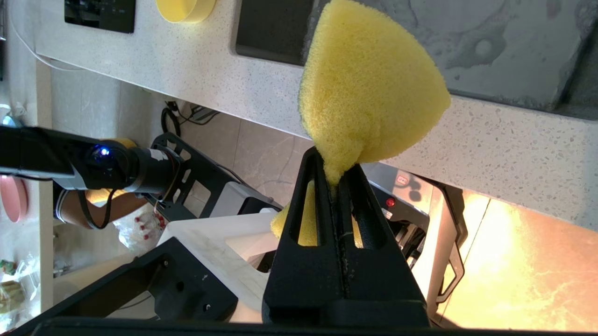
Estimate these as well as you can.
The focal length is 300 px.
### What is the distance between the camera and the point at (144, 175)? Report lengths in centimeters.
About 54.5 cm.

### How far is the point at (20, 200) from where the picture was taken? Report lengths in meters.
About 1.086 m.

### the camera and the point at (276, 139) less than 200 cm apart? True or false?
True.

